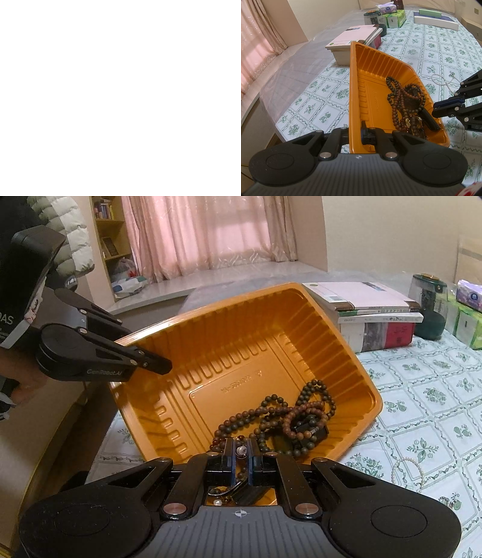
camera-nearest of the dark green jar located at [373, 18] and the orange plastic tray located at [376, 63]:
The orange plastic tray
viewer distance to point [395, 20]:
24 inches
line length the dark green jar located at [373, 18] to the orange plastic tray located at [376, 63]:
16 inches
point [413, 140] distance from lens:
3 inches
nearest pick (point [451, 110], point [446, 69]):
Point [451, 110]
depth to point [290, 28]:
39 inches
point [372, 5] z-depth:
57 inches
